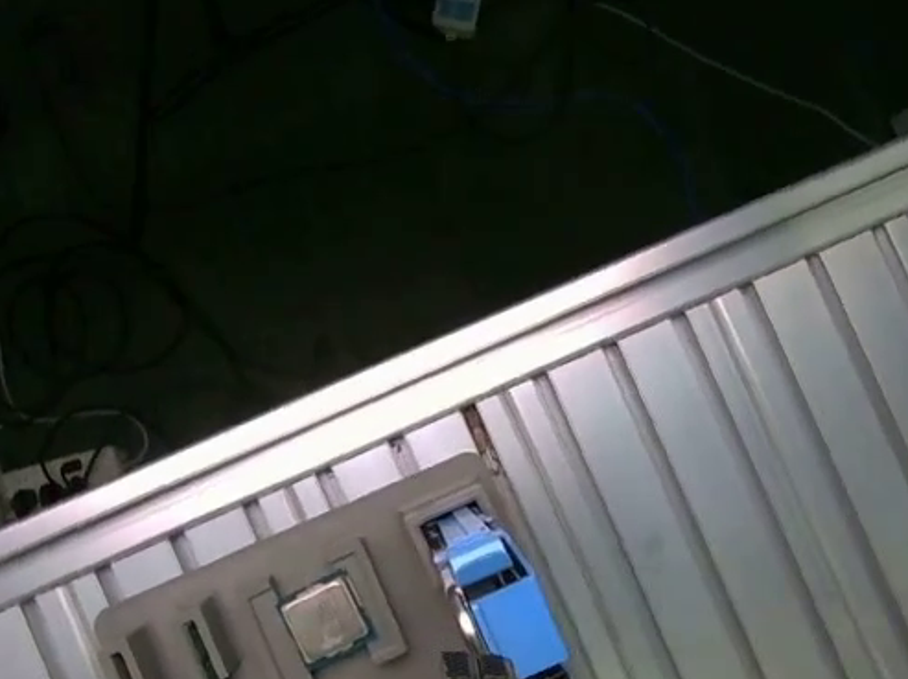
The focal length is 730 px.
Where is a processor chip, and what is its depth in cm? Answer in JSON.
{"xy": [323, 615], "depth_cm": 34.0}
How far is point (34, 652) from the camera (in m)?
0.35
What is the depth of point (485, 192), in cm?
121.2
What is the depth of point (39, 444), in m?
1.17
